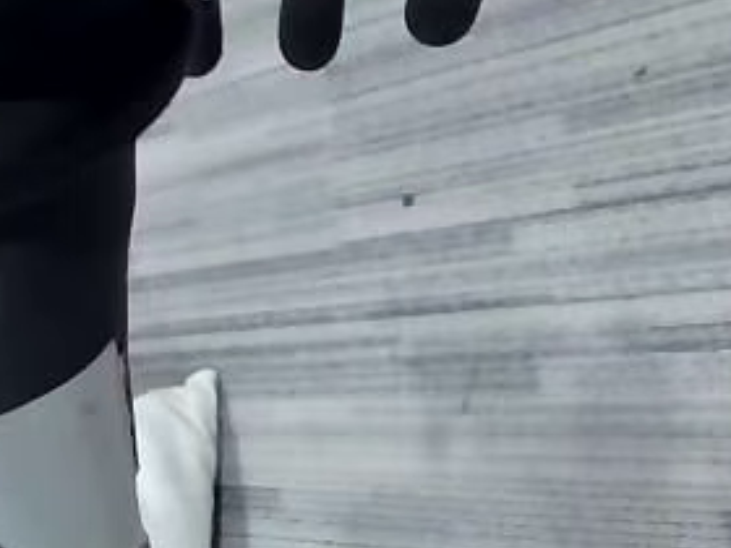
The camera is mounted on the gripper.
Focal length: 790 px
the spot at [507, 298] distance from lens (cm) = 57
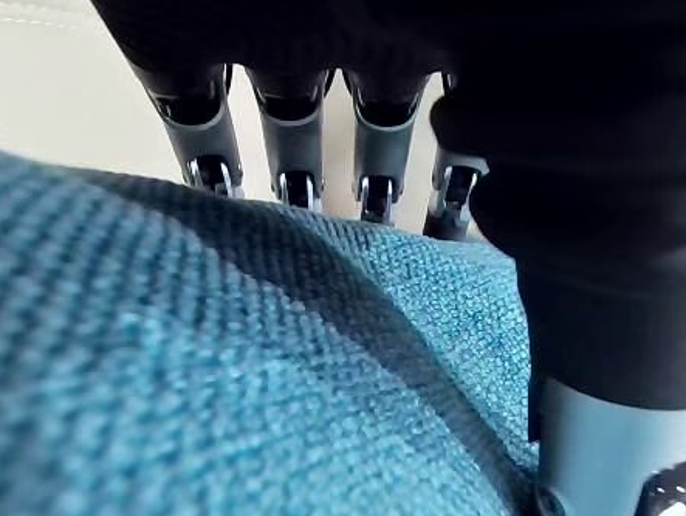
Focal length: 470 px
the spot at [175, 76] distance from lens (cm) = 11
